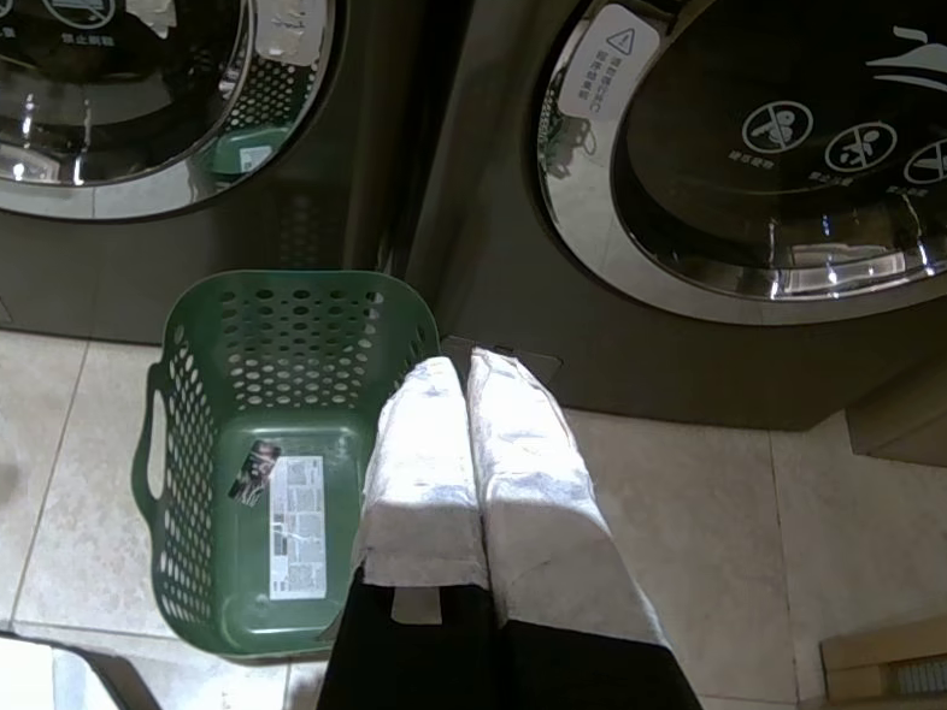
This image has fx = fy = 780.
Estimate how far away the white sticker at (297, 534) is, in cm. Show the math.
Physical size ~ 19.1 cm
Opposite edges: (297, 456), (297, 599)
Size in the image = 599 - 456 = 143 px
Distance = focal length * physical size / size in the image = 780 * 19.1 / 143 = 104.2 cm
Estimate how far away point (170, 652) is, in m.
0.94
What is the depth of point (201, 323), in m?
0.83
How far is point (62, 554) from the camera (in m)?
0.97
